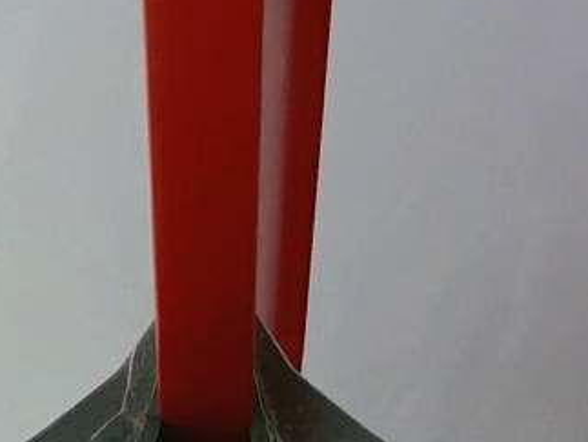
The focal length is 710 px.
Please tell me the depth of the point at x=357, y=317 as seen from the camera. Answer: The camera is 0.59m from the point at x=357, y=317.
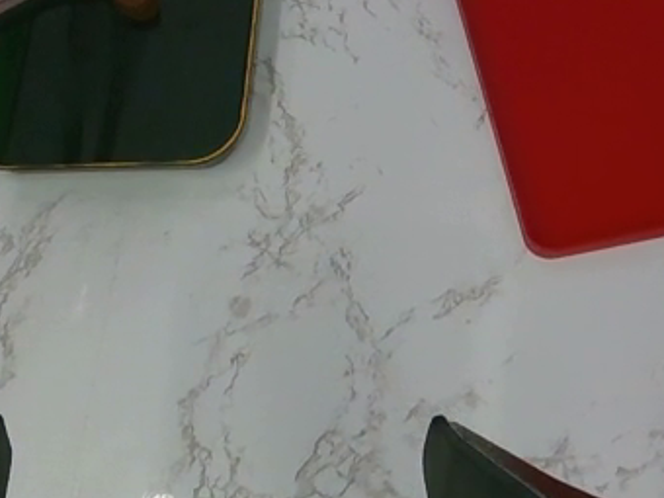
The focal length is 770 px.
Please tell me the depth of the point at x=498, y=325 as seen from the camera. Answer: The camera is 0.41m from the point at x=498, y=325.
